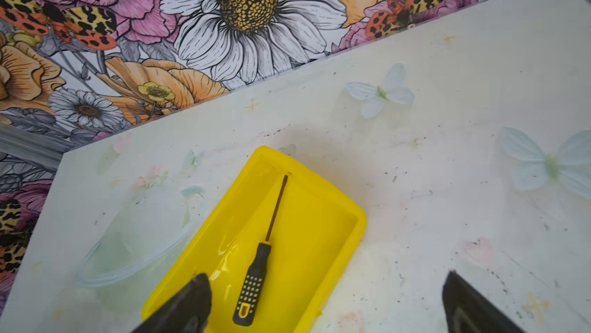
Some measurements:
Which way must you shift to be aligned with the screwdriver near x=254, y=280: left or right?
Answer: left
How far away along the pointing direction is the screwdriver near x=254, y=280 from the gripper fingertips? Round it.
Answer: around 0.14 meters
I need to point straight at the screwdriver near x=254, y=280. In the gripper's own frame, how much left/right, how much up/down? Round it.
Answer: left 0.10 meters, down 0.20 meters
